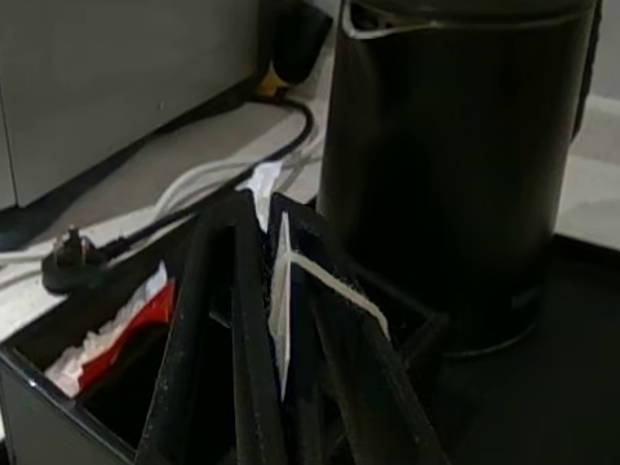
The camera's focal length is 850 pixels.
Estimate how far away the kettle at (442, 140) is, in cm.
40.7
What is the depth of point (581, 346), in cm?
44.4
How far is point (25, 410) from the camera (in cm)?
32.2
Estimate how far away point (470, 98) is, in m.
0.37
